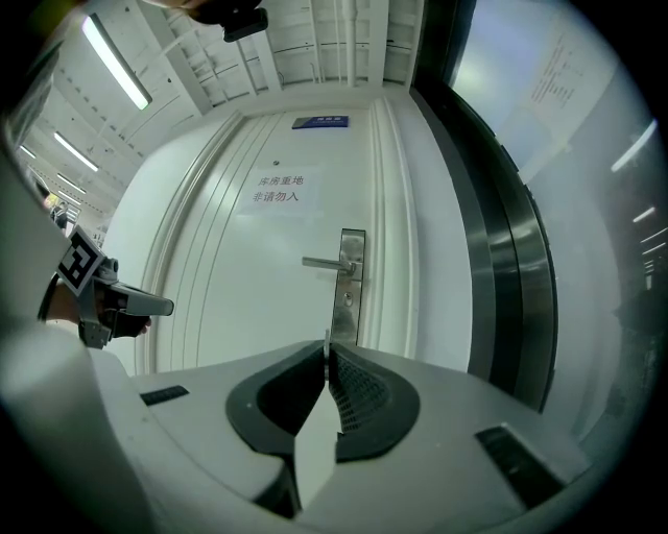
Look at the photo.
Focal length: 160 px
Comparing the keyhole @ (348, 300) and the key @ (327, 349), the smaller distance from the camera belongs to the key.
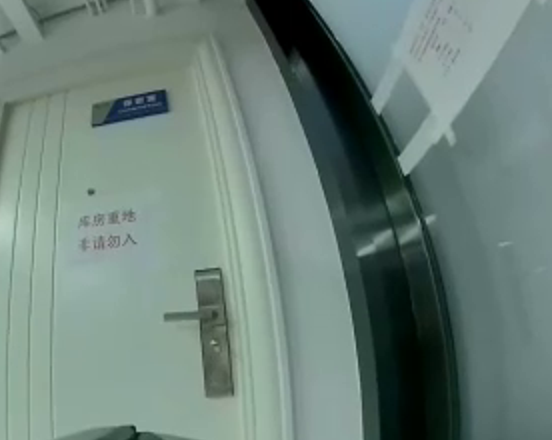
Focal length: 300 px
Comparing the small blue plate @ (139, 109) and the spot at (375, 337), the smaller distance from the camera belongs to the spot at (375, 337).
